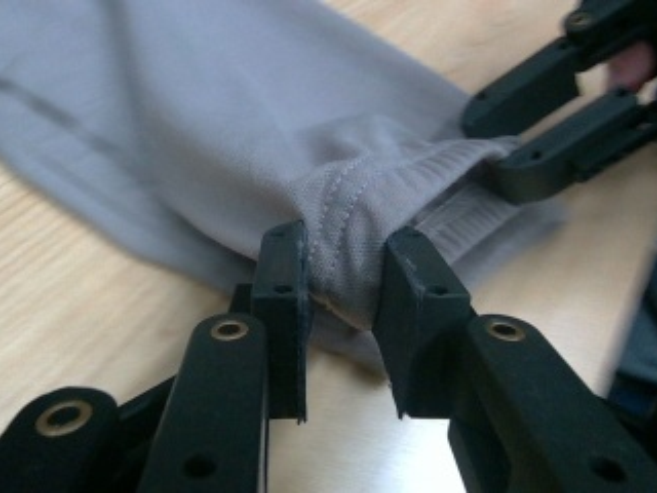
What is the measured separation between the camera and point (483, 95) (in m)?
0.154

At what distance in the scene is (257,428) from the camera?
53 mm

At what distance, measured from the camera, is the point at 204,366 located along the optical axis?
0.202 feet

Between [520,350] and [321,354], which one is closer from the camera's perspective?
[520,350]

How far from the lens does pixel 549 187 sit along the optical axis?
13.1cm

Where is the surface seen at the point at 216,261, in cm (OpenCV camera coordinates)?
(-3.9, 0.5, 15.1)

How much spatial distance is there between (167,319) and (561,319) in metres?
0.138

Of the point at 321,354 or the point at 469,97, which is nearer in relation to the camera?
the point at 321,354

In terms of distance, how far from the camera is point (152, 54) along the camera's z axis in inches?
7.33

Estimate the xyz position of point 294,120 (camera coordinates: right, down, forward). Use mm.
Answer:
(-16, -57, 200)

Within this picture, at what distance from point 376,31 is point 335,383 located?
0.623ft

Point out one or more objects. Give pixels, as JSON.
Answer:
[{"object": "garment", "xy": [204, 124]}]

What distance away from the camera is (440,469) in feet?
0.428

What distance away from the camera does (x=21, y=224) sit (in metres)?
0.148

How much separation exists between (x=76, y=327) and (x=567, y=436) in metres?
0.134

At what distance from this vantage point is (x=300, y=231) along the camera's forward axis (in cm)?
9.8

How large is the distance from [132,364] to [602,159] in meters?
0.149

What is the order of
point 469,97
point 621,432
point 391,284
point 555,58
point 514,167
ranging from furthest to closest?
point 469,97 > point 555,58 > point 514,167 > point 391,284 > point 621,432
